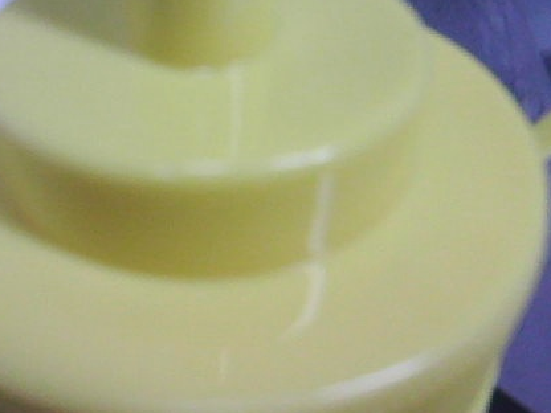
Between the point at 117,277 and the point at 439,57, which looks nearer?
the point at 117,277

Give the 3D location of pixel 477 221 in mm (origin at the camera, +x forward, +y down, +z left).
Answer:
(67, 1, -20)

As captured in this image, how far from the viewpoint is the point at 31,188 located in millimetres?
60

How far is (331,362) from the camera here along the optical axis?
2.27 inches

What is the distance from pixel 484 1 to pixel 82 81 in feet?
2.474

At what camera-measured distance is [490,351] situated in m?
0.064

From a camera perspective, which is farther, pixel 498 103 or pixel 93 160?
pixel 498 103

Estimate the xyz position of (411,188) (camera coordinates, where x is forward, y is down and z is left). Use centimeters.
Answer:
(6.9, -0.2, -1.4)

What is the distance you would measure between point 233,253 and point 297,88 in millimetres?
17

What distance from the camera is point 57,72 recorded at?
0.062m

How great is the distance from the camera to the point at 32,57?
6.3 centimetres

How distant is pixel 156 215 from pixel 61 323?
13 mm

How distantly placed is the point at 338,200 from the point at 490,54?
71.9 centimetres

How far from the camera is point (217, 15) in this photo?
0.062 meters

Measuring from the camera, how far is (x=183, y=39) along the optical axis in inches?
2.48

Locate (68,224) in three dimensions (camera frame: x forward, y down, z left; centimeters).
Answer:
(5.9, 0.2, 1.9)

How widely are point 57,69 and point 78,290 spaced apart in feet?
0.071

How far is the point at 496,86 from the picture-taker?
8.0 cm

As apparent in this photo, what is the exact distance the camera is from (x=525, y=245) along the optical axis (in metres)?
0.067

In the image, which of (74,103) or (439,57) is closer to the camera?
(74,103)
